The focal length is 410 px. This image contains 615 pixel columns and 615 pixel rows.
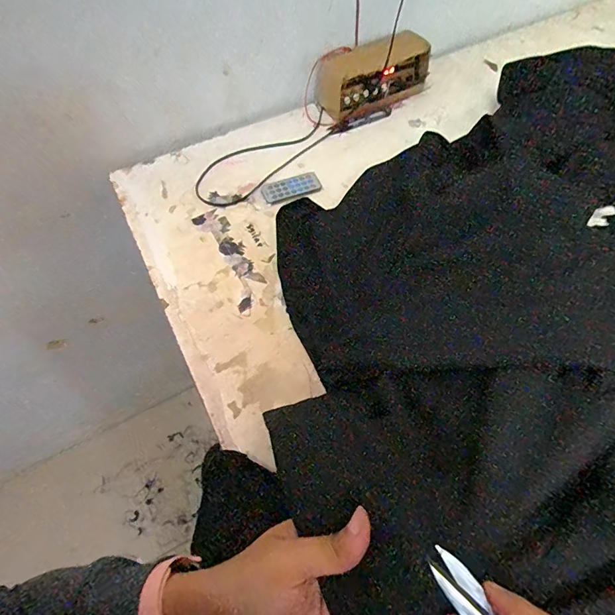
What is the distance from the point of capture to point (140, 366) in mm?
1105

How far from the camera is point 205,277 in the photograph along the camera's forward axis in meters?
0.532

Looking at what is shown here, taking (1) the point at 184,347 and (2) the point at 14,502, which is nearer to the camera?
(1) the point at 184,347

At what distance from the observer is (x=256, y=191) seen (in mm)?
608

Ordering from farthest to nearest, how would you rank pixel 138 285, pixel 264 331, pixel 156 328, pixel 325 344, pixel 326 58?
pixel 156 328 > pixel 138 285 > pixel 326 58 > pixel 264 331 > pixel 325 344

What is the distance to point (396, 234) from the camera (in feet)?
1.539

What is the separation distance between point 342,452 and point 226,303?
231 mm

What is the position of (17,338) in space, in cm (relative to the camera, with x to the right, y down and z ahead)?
(-60.4, 6.6, 85.9)

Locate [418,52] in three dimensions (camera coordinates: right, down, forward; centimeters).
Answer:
(18.4, -42.2, 68.3)

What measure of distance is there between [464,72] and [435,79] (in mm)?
74

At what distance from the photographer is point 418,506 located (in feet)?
1.211

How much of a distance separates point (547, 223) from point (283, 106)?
0.503 metres

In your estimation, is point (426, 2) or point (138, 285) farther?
point (138, 285)

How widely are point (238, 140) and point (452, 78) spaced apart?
15.81 inches

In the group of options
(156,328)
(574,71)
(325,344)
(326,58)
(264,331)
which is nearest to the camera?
(325,344)

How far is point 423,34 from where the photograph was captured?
72.7 centimetres

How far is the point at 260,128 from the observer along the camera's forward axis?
0.679 m

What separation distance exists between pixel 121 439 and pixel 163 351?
0.940 ft

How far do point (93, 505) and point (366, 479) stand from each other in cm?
104.9

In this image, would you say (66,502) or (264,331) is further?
(66,502)

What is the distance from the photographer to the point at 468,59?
0.768m

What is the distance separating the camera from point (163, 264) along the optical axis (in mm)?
544

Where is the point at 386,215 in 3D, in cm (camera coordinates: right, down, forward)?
(9.4, -11.0, 49.4)
